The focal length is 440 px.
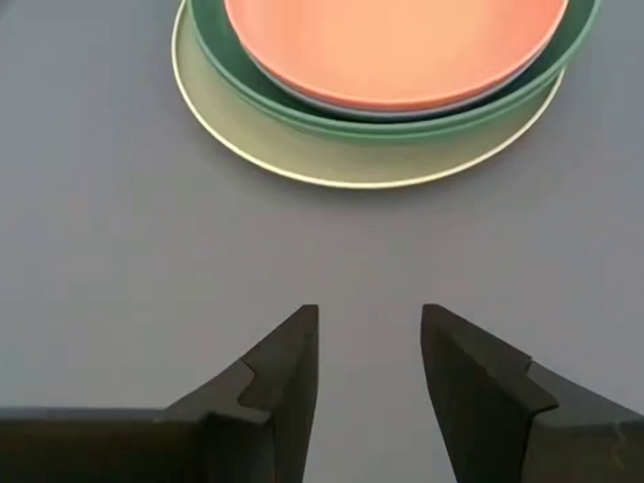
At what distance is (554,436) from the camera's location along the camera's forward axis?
5.3 cm

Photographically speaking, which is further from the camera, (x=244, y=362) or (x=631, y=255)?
(x=631, y=255)

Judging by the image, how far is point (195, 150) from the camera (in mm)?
294

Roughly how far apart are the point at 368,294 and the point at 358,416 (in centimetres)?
6.6

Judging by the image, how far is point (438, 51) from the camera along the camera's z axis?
10.46 inches

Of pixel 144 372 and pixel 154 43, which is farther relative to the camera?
pixel 154 43

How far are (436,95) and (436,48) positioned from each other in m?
0.067

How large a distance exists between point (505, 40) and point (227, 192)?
0.616ft

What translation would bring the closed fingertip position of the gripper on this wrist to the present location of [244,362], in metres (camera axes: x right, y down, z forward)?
(-0.025, 0.000, -0.037)

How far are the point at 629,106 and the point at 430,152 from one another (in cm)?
14.7

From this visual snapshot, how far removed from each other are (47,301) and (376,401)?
0.204 m

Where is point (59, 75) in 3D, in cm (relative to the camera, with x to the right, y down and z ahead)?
(-19.8, -12.5, 33.0)

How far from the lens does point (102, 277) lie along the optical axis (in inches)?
10.45

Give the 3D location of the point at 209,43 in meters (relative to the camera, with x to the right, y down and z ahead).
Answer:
(-0.068, -0.120, 0.264)

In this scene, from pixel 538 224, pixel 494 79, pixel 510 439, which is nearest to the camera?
pixel 510 439

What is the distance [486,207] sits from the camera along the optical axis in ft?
0.856

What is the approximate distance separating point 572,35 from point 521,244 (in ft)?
0.387

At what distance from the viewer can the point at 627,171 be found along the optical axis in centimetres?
26.3

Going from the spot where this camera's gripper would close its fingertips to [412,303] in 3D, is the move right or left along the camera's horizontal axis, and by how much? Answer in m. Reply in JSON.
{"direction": "right", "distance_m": 0.039}

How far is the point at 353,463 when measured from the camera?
21.6 centimetres

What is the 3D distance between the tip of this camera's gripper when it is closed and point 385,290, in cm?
14.1

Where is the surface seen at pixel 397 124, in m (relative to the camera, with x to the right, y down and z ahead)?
(0.041, -0.063, 0.233)

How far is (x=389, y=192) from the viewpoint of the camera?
0.271 m

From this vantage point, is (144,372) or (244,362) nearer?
(244,362)

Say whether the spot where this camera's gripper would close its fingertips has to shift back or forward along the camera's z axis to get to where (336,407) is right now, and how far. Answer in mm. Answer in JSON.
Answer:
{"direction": "forward", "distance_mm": 117}

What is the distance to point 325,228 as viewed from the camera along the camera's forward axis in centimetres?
26.6

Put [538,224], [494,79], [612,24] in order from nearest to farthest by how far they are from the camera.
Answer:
[494,79] < [538,224] < [612,24]
